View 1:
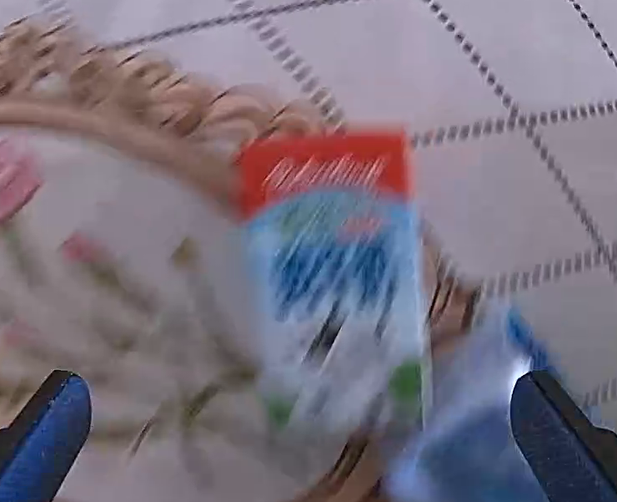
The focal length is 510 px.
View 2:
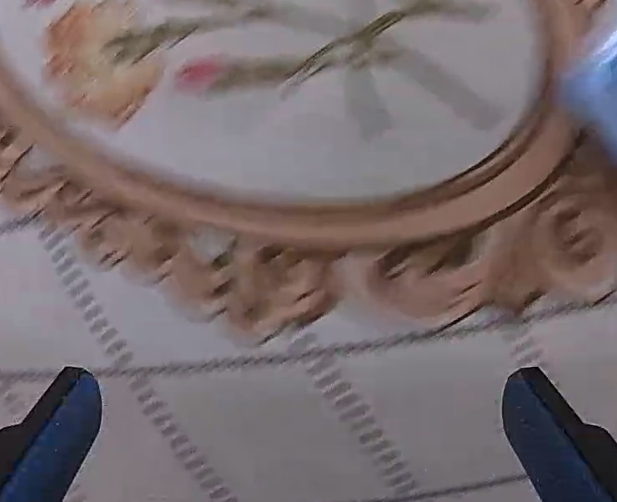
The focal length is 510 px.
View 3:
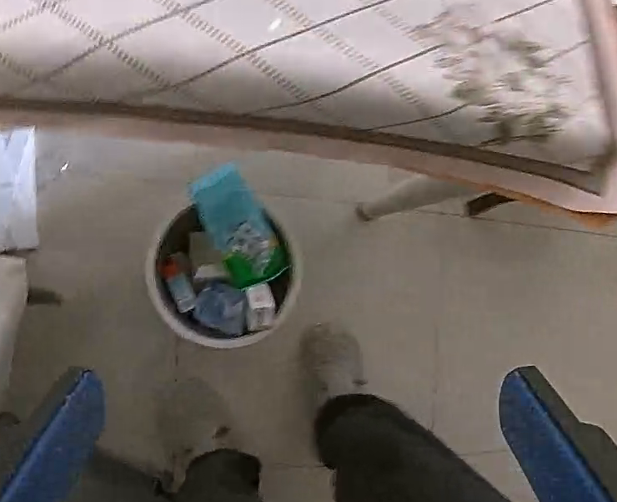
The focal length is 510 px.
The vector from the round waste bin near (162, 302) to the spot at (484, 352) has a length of 79 cm.
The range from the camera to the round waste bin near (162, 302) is 76 cm.
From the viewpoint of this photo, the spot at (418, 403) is 112 cm away.
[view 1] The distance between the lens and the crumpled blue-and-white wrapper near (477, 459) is 16 cm.
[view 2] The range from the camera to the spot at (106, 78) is 14 cm.
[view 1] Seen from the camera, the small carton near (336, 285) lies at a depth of 15 cm.
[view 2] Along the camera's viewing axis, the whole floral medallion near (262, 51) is 14 cm out.
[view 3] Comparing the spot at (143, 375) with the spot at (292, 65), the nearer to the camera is the spot at (292, 65).
